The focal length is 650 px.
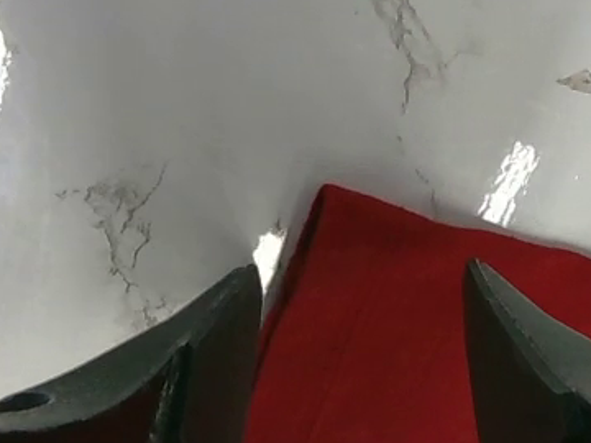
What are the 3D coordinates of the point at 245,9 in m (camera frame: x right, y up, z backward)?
(-0.010, 0.042, -0.127)

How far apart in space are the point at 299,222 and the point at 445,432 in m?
0.085

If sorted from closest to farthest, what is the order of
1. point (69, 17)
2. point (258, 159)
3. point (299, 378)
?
point (69, 17) < point (258, 159) < point (299, 378)

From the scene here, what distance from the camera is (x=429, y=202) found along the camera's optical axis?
0.515ft

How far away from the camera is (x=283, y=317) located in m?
0.160

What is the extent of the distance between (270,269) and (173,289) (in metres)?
0.022

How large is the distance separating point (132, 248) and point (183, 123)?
0.030 meters

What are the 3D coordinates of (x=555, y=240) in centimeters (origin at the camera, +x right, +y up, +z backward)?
(7.2, -0.5, -17.2)

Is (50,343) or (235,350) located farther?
(50,343)

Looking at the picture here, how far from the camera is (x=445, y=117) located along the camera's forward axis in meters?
0.147

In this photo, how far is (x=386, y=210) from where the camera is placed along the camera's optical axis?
6.05 inches

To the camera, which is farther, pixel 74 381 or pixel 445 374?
pixel 445 374

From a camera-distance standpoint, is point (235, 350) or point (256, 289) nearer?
point (235, 350)

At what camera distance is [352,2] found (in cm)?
13.1

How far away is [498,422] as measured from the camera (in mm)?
108

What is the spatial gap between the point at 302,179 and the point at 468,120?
0.042 metres

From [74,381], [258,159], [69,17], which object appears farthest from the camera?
[258,159]

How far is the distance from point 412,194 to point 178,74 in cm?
6.2

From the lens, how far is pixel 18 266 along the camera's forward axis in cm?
14.0

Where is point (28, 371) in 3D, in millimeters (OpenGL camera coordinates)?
(-59, -34, -152)

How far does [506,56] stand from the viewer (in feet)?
0.472

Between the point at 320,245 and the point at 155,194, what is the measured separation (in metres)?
0.040

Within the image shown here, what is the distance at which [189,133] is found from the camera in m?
0.136
